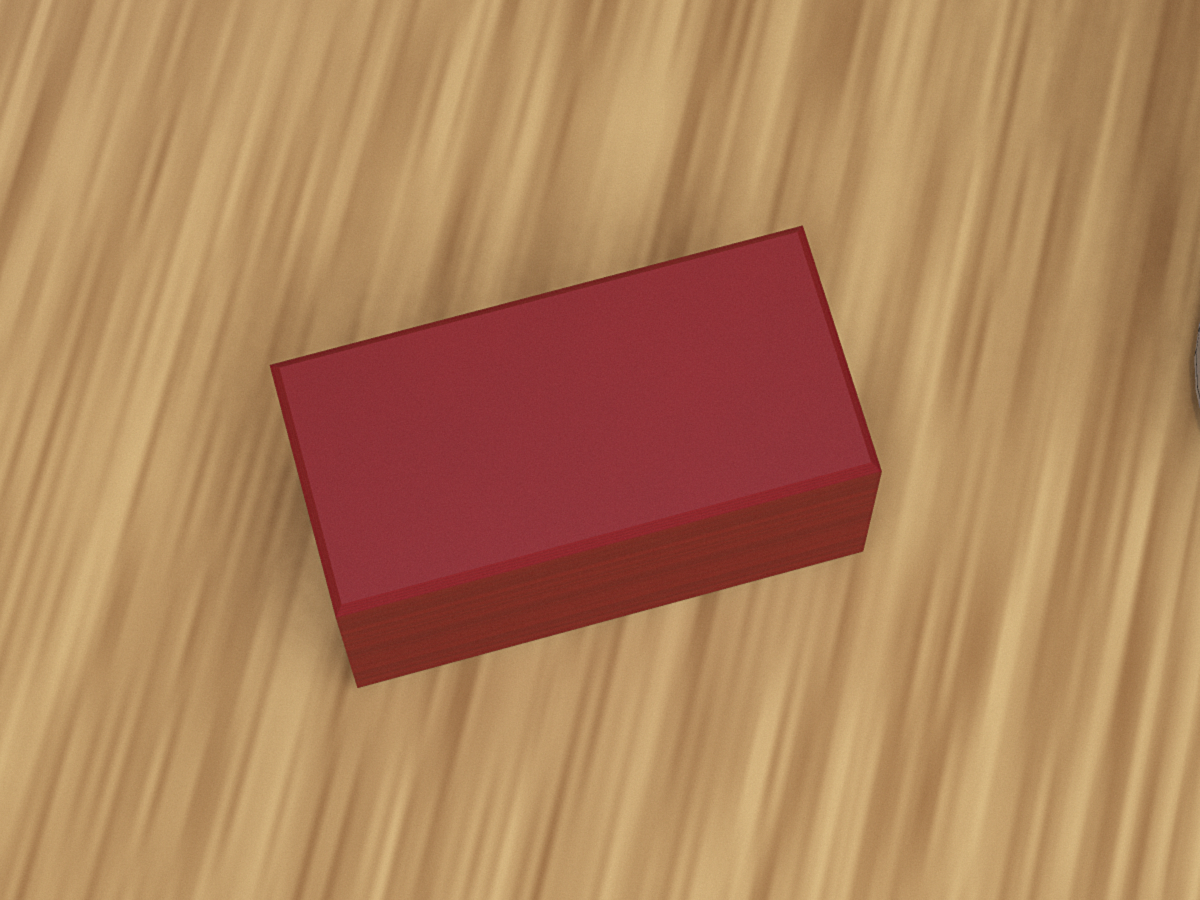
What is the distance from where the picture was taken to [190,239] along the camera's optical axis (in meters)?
0.517

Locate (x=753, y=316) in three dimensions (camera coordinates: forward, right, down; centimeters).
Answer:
(46.8, 2.2, -1.9)

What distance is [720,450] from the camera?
0.461 metres

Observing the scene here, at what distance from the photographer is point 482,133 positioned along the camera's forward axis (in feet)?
1.713

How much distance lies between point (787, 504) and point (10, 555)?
12.2cm

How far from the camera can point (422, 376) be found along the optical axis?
0.465 meters

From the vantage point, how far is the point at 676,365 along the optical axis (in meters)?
0.465

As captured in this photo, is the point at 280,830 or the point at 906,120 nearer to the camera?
the point at 280,830

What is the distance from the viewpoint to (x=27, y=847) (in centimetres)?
48.6

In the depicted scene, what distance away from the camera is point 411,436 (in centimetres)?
46.2

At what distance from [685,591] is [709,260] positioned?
0.053 meters

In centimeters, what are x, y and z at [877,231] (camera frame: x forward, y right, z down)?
(51.6, 4.3, -3.4)

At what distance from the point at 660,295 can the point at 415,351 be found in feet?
0.117

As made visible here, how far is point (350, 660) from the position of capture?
18.78 inches

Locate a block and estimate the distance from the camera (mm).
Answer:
[580,455], 461 mm

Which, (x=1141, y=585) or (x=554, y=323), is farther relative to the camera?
(x=1141, y=585)
